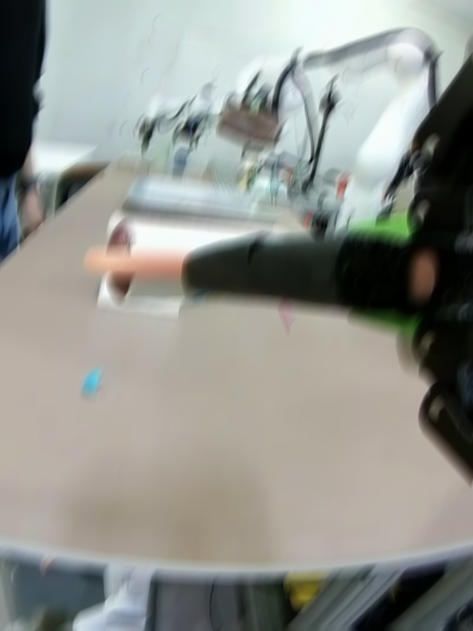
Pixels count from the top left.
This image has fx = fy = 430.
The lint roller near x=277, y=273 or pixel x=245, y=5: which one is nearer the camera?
The lint roller near x=277, y=273
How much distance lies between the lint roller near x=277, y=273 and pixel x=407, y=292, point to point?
3.9 centimetres
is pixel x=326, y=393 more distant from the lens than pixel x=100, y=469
Yes
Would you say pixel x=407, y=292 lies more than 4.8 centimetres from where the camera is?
Yes
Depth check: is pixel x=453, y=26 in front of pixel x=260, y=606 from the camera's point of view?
No
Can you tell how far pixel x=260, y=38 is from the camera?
329.0 centimetres
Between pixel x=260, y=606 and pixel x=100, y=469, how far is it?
87.5 centimetres
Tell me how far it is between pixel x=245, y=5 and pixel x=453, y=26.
209.3 centimetres
